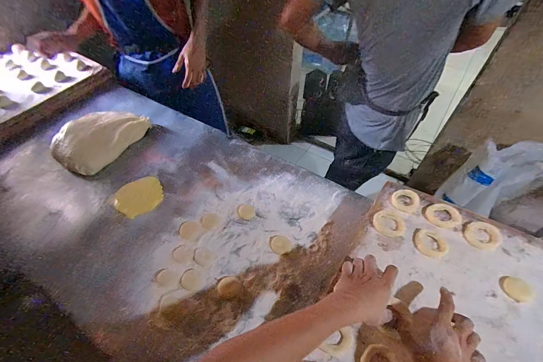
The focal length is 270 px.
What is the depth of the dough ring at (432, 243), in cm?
54.3
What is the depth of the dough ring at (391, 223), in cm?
57.3
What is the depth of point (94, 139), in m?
0.810
